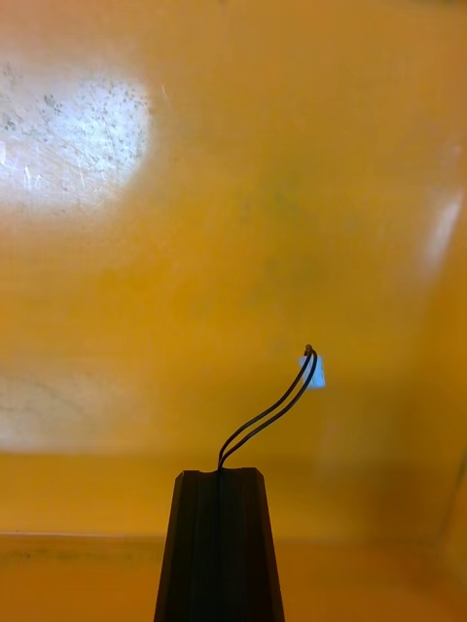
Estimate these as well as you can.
What distance is pixel x=233, y=418 from the camera at?
7.5 inches.
Give me the depth of pixel x=435, y=200.
6.7 inches.
I wonder if pixel x=158, y=531 is further away from the camera than pixel x=244, y=62. Reply YES or NO.
YES.
What distance is pixel x=366, y=402 from the camera at?
7.7 inches.
the depth at pixel x=89, y=450?
7.5 inches.
Please determine how far apart pixel x=158, y=531 and pixel x=89, y=450 are.
2.4 inches.
does the camera sit more than 18 inches from pixel x=286, y=408
Reply YES or NO.
NO.
